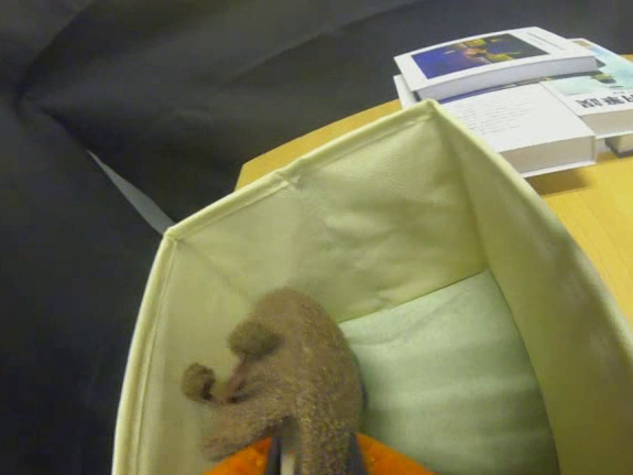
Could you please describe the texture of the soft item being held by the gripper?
Fuzzy and plush-like
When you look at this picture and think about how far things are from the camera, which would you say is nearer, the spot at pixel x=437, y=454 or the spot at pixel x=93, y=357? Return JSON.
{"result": "spot at pixel x=437, y=454"}
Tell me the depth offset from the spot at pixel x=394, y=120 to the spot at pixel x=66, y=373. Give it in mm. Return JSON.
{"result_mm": 339}
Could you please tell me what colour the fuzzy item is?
Brown
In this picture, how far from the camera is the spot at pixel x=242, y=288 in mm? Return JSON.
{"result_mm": 242}
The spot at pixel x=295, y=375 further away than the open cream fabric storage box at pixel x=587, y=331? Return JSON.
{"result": true}
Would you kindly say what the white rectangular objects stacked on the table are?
They appear to be thick books.
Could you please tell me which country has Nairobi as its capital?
Kenya
